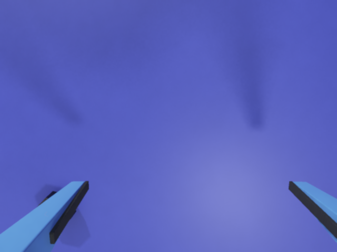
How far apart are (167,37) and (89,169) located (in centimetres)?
9.0

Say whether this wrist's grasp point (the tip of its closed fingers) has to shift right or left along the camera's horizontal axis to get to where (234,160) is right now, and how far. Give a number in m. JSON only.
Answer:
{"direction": "right", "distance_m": 0.030}

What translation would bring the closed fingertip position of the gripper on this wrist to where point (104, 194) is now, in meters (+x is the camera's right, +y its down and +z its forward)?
(-0.049, 0.016, 0.046)

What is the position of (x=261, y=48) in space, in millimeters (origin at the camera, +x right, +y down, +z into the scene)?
(52, -43, 155)

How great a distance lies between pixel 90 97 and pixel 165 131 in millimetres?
47

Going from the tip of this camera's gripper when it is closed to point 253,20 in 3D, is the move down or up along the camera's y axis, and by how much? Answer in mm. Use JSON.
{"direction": "up", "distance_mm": 84}

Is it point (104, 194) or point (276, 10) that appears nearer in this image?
point (276, 10)

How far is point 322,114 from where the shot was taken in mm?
160

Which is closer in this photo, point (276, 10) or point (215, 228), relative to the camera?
point (276, 10)

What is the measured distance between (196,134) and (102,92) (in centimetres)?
6.0

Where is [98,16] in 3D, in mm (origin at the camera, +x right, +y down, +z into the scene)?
(-39, -60, 154)

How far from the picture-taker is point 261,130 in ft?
0.534

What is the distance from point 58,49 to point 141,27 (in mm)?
48

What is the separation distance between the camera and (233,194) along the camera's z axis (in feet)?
0.557

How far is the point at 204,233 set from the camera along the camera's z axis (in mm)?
175

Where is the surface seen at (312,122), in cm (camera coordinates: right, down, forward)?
(8.3, -0.2, 16.1)

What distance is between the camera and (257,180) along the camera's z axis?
16.8cm

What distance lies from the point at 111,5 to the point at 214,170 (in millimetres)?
111

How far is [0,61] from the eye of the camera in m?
0.159

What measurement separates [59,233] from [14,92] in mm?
104

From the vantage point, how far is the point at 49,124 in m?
0.165

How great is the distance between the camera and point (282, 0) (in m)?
0.150

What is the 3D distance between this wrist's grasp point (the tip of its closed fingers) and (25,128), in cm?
10.5

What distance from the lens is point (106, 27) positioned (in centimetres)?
15.5
